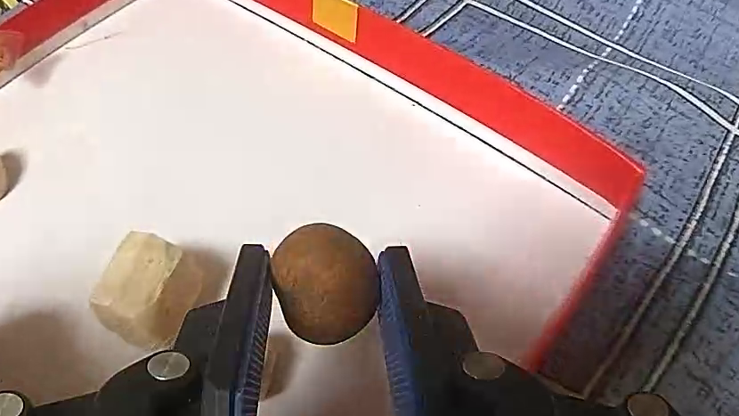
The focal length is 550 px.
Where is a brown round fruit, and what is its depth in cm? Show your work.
Location: (325, 270)
Endpoints: (307, 225), (346, 339)
Size in pixels = √((346 - 307)² + (339 - 225)²) = 120 px
Real size ≈ 2.6 cm
Distance from the camera = focal length · real size / size in pixels = 550 · 2.6 / 120 = 11.9 cm
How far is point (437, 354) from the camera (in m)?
0.083
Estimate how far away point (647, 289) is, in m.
0.146
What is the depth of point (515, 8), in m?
0.246
